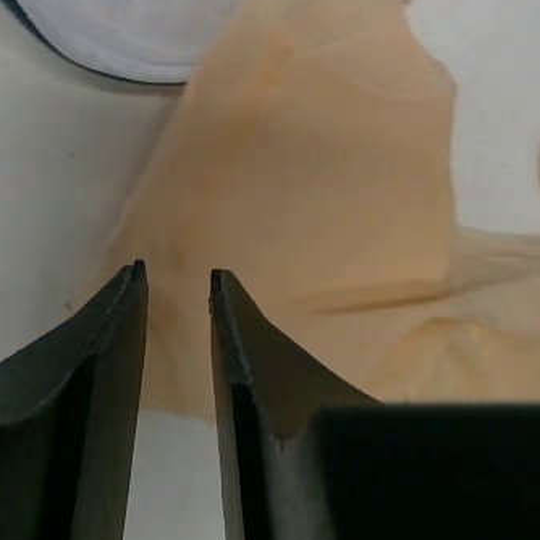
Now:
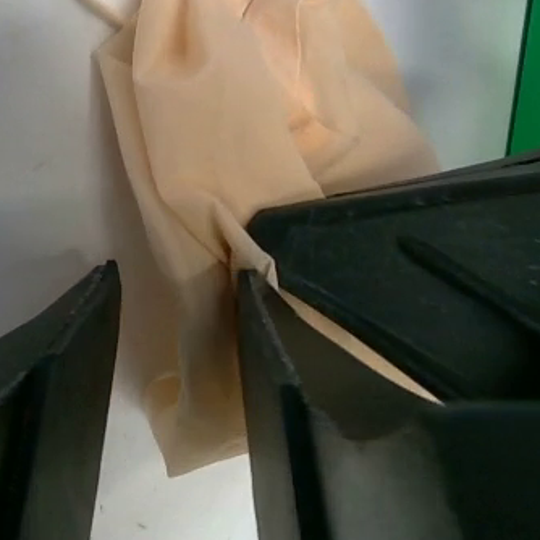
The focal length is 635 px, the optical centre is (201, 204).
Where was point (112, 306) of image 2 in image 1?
on the gripper
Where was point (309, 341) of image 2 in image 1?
on the gripper
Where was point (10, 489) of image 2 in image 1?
on the gripper
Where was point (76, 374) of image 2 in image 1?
on the gripper
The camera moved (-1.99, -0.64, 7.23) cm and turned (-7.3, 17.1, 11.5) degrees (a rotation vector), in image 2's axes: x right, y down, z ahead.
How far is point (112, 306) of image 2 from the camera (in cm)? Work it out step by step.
Same point in image 1: it moves with the camera, so can't triangulate
Estimated depth ~ 14.1 cm
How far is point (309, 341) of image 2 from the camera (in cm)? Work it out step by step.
Same point in image 1: it moves with the camera, so can't triangulate
Estimated depth ~ 9.7 cm
